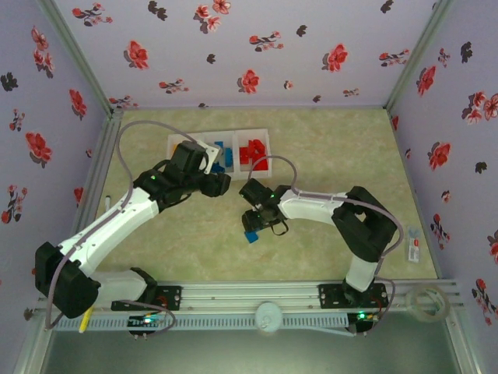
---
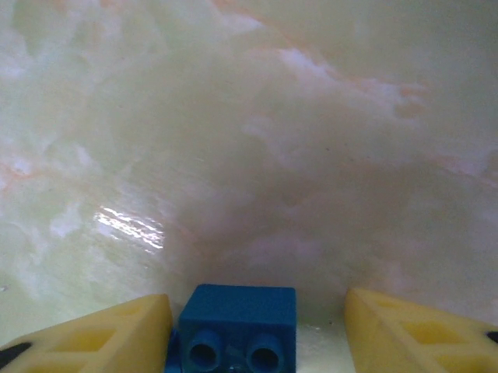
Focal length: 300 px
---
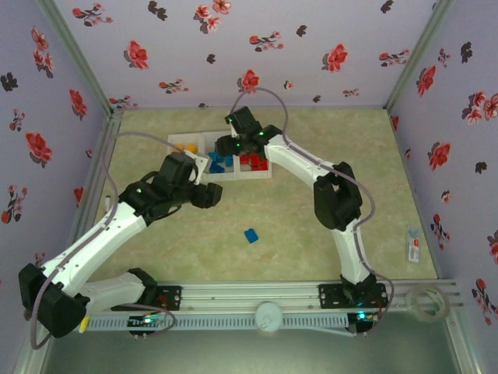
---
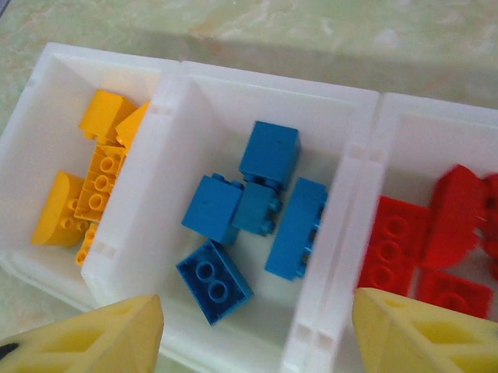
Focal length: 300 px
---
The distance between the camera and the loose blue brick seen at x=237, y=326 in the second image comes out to 7.9 cm.
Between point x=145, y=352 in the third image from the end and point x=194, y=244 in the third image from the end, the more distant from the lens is point x=194, y=244 in the third image from the end.
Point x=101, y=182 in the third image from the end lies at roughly 9.8 cm from the camera.
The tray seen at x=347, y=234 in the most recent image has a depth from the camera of 14.1 cm.
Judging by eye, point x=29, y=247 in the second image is 10.6 cm from the camera.
